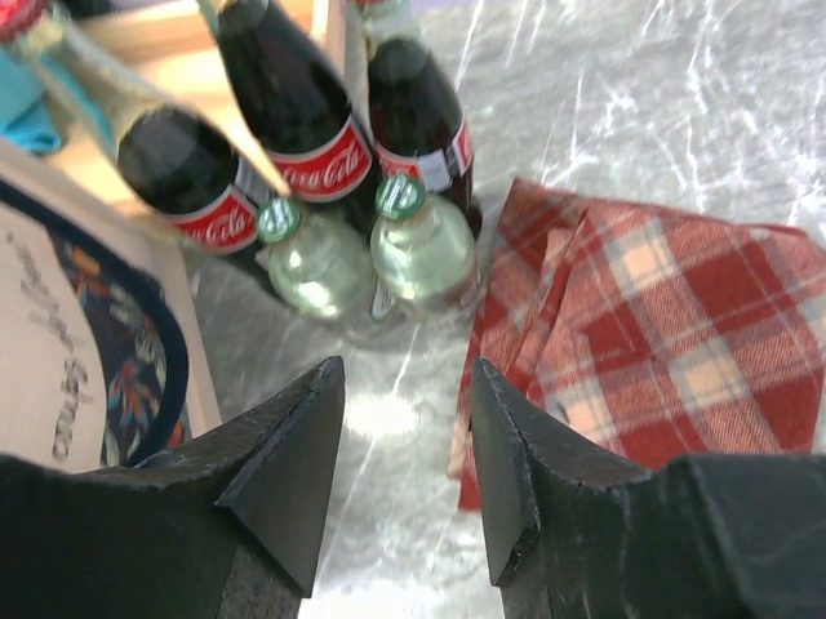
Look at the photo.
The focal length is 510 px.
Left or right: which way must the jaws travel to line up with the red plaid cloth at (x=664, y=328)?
From what I can see, right.

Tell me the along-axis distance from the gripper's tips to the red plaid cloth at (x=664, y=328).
Approximately 133 millimetres.

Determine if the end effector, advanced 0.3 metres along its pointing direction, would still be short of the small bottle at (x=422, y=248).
no

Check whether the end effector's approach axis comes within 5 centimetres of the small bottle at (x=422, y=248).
no

